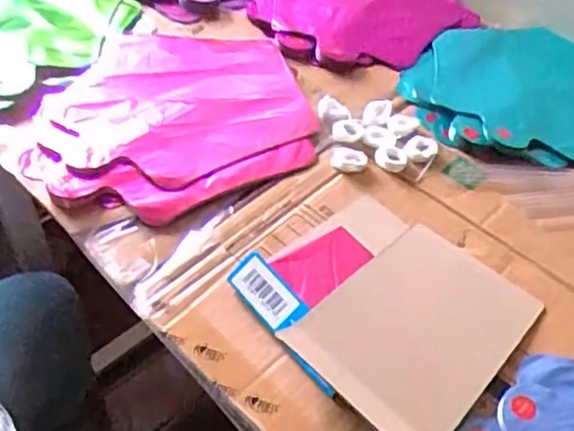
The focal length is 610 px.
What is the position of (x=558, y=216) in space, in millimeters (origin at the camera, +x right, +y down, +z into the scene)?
(232, 1, 519)

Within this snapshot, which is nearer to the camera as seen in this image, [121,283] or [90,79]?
[121,283]

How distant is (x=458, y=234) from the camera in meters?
0.497

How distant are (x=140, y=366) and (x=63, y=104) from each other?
2.212ft

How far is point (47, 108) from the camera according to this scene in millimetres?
565

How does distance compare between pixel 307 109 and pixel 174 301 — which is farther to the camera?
pixel 307 109

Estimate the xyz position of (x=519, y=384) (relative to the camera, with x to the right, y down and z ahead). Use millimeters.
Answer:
(153, 111, 400)

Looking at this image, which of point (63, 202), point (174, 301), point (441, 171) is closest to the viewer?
point (174, 301)

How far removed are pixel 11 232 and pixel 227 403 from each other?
1.994ft

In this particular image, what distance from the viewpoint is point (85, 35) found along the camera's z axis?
65.1 cm

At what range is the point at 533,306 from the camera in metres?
0.448

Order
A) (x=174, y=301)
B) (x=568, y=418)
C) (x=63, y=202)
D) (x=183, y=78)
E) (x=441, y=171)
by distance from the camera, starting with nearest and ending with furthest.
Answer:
(x=568, y=418) → (x=174, y=301) → (x=63, y=202) → (x=441, y=171) → (x=183, y=78)

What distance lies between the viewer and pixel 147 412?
111.8 cm

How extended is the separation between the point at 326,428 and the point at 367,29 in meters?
0.450

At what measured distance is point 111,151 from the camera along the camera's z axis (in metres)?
0.517

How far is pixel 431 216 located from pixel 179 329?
22.7cm

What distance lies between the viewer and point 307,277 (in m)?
0.437

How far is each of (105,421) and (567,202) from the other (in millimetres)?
911

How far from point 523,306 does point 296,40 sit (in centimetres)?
37.6

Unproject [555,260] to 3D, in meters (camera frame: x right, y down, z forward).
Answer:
(0.213, 0.036, 0.482)

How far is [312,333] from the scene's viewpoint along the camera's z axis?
405mm

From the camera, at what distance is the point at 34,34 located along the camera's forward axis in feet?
2.125

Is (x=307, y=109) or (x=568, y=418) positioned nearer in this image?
(x=568, y=418)
